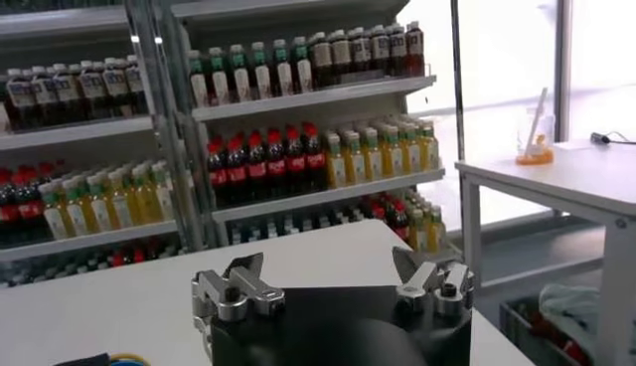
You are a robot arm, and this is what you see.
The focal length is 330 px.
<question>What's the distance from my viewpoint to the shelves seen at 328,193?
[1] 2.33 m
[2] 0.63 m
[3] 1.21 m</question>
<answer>3</answer>
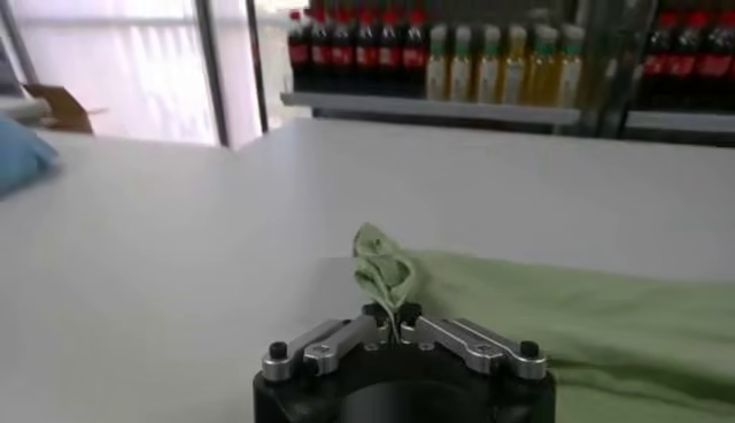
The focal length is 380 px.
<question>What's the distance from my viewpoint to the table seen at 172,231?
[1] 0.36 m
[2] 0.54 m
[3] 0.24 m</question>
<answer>1</answer>
